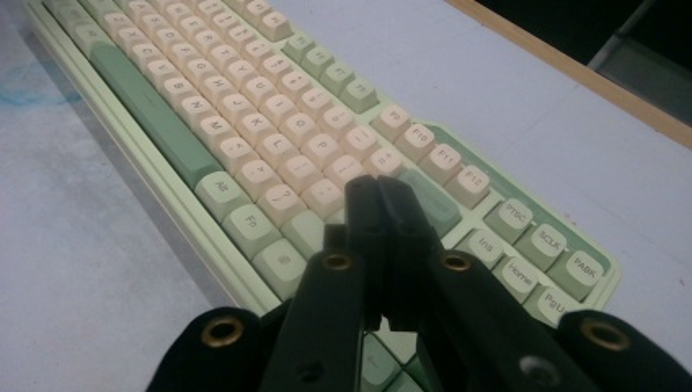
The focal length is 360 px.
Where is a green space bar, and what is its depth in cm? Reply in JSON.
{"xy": [193, 162], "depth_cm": 16.9}
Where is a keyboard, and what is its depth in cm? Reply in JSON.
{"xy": [245, 121], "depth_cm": 19.0}
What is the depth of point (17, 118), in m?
0.200
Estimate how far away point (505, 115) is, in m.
0.296
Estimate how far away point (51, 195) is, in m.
0.176
